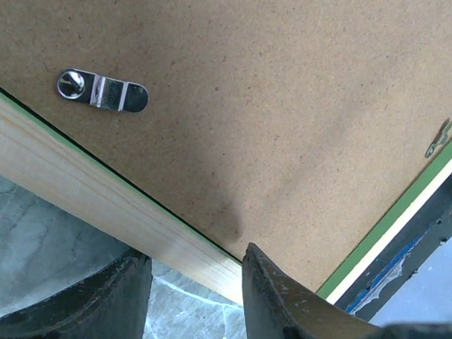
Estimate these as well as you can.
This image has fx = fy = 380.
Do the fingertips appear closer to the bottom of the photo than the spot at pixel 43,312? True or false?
false

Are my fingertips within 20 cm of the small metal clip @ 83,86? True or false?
true

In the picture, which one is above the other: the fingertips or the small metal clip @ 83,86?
the small metal clip @ 83,86

